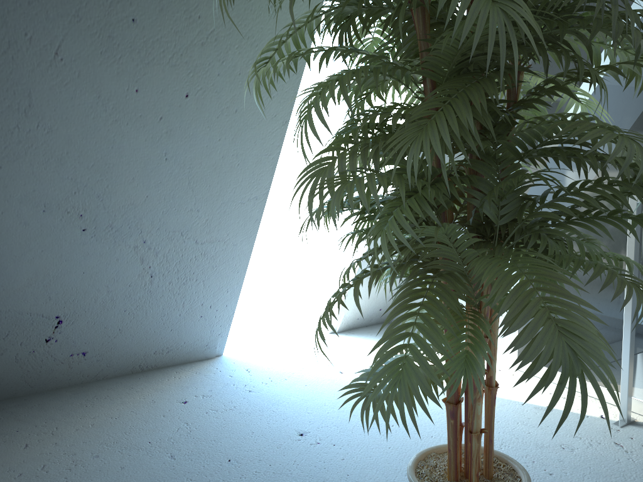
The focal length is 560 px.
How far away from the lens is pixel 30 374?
2.44m

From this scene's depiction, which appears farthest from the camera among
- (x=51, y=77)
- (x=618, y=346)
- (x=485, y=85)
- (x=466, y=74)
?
(x=618, y=346)

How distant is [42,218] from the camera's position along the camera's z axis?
6.30 feet

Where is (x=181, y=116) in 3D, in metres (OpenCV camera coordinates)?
(-0.47, -0.42, 1.88)

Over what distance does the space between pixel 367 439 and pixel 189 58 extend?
1.45m

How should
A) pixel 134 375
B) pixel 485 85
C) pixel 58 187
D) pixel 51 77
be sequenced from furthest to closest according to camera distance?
1. pixel 134 375
2. pixel 58 187
3. pixel 51 77
4. pixel 485 85

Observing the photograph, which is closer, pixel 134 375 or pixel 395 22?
pixel 395 22

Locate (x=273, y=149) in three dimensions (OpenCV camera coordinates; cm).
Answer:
(-19, -35, 216)

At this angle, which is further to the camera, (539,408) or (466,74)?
(539,408)

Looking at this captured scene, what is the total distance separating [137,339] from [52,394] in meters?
0.44

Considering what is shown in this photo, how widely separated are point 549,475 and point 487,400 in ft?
2.28

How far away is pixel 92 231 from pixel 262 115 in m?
0.76

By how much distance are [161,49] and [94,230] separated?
74cm

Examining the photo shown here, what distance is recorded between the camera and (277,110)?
2.04 m

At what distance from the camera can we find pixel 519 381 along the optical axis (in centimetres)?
81

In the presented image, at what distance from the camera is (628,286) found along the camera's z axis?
929 millimetres

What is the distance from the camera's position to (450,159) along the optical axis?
1008mm

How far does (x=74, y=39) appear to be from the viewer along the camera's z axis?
157 centimetres

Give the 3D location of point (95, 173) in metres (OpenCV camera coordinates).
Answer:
(-0.77, -0.23, 1.89)

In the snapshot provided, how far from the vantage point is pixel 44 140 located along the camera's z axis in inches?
68.2

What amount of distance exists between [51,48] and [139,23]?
0.83 feet

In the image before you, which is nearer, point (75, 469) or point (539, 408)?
point (75, 469)

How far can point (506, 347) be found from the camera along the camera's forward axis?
2.71m
